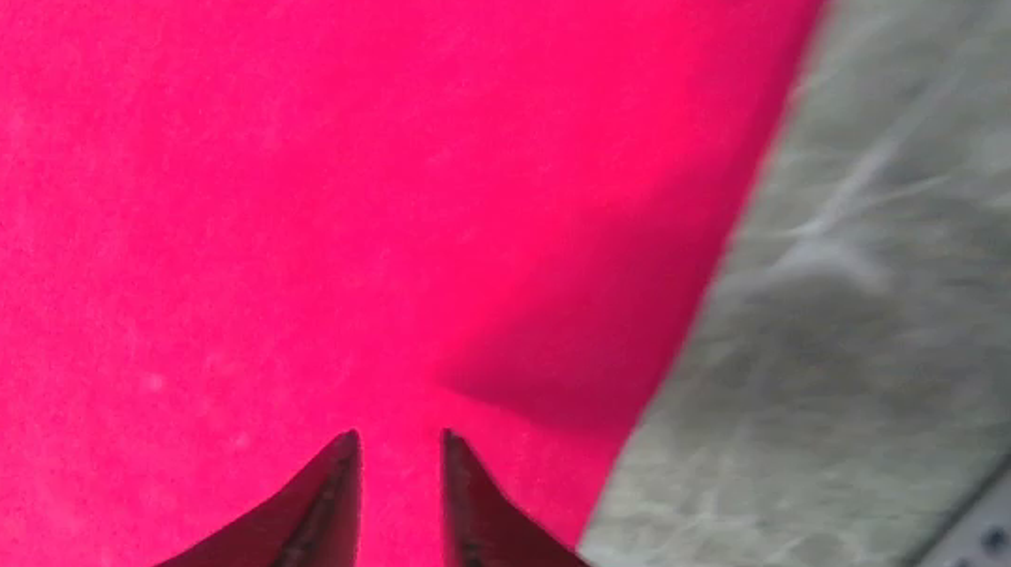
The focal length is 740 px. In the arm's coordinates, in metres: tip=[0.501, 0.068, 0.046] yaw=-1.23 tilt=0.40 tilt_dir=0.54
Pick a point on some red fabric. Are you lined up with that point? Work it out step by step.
Red fabric: at (190, 196)
Going straight down, the gripper lands at: (413, 383)
Offset right in the image ≈ -0.046 m
Offset up in the image ≈ 0.045 m
Image right, in the arm's axes = (cos(yaw), sin(yaw)) = (cos(-1.23), sin(-1.23)) = (0.334, -0.942)
Image up, in the arm's axes = (-sin(yaw), cos(yaw)) = (0.942, 0.334)
Move = offset right × image right + offset up × image up = -0.046 × (0.334, -0.942) + 0.045 × (0.942, 0.334) = (0.027, 0.058) m
Target = tip + move = (0.501, 0.068) + (0.027, 0.058) = (0.528, 0.126) m
Length of the move = √(0.027² + 0.058²) = 0.064 m
Lined up (within 0.02 m)? 0.064 ≥ 0.02, so no
